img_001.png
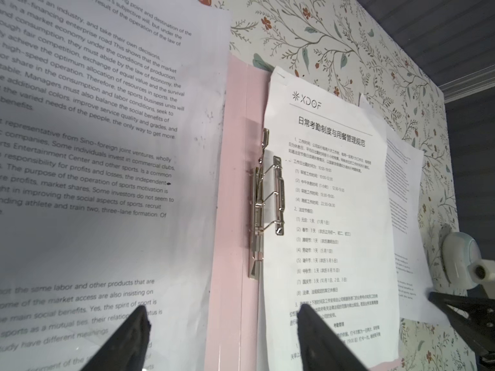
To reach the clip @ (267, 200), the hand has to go right.
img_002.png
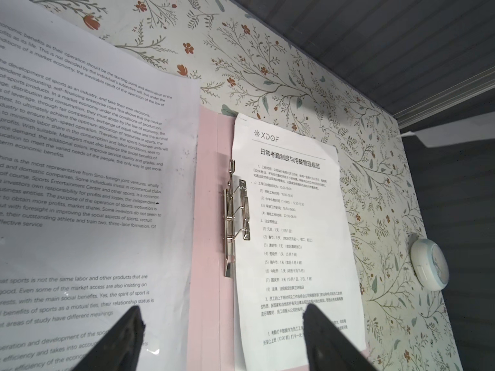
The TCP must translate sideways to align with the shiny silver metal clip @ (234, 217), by 1.7cm to the right.
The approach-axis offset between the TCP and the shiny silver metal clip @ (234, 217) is 15.3cm.
